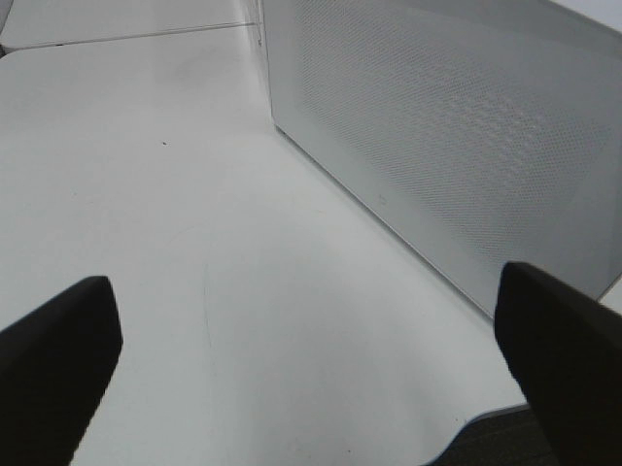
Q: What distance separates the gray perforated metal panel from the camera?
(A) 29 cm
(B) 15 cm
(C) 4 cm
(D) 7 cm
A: A
